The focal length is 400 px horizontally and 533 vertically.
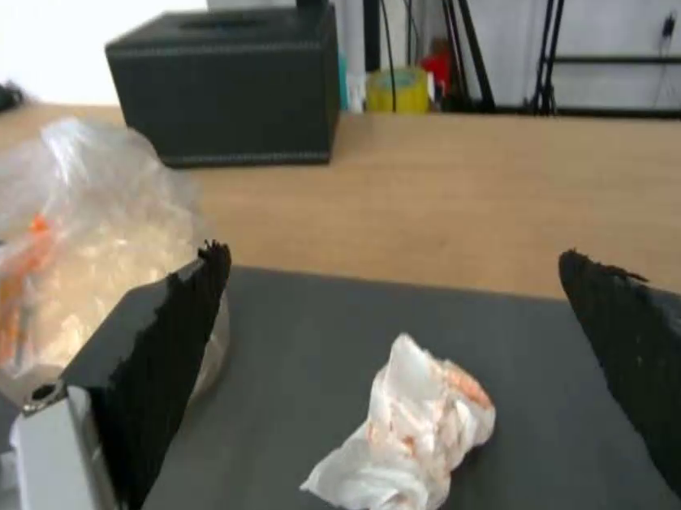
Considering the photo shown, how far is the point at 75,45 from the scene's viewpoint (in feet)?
1.821

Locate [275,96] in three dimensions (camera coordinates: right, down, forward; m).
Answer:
(-0.060, -0.111, 0.373)

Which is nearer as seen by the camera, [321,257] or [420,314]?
[420,314]

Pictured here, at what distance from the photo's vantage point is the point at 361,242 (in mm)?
299

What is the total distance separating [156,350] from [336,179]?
0.293 m

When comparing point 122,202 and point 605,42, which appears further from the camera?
point 605,42

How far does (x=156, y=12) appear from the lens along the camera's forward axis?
0.507 meters

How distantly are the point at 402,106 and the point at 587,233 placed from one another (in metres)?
0.526

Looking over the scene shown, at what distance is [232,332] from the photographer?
0.790 feet

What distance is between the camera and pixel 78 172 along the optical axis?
0.167 m

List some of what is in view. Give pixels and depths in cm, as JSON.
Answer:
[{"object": "tissue", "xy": [405, 441], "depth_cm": 16.0}]

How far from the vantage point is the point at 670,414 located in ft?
0.255

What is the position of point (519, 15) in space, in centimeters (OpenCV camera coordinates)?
(106.5, -107.0, 228.8)

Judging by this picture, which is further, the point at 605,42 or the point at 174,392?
the point at 605,42

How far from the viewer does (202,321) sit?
10.6 centimetres

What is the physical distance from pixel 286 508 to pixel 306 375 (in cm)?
5.7

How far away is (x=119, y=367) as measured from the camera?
0.243 feet

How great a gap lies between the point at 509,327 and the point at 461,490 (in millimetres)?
89
